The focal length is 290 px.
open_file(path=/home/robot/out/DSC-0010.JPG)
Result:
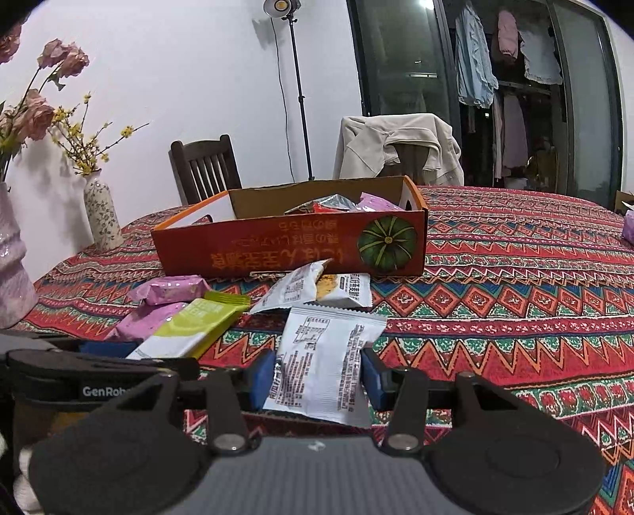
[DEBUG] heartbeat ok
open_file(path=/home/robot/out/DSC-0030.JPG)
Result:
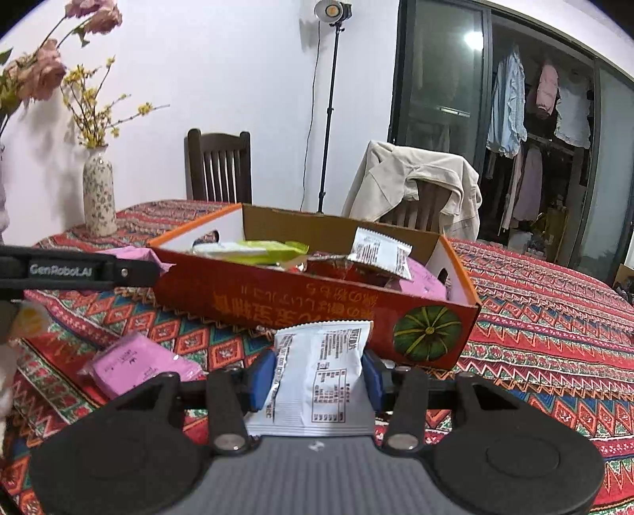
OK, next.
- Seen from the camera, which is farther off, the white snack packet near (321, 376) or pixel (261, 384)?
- The white snack packet near (321, 376)
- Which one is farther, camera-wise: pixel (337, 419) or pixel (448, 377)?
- Pixel (448, 377)
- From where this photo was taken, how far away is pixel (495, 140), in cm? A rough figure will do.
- 200 cm
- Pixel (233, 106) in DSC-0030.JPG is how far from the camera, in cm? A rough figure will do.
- 102 cm
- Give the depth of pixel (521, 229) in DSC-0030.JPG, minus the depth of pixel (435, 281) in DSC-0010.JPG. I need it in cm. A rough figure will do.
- 272 cm
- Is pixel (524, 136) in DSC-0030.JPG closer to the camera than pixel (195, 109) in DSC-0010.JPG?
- Nope
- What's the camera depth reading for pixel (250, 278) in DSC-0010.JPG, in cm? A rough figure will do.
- 33 cm
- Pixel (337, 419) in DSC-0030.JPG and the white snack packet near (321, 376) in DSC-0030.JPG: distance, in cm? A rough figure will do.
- 2 cm
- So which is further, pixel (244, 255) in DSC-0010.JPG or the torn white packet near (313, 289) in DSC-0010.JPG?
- Pixel (244, 255) in DSC-0010.JPG
